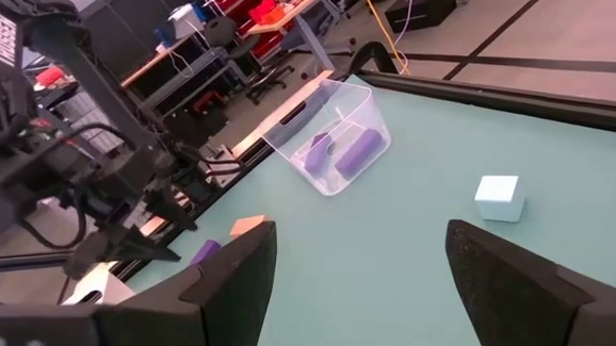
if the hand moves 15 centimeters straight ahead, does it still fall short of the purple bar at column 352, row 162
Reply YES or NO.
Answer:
YES.
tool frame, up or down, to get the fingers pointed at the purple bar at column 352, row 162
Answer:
Down.
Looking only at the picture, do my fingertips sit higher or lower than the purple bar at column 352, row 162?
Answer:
Lower.
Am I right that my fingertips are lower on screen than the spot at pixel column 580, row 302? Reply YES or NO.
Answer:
NO.
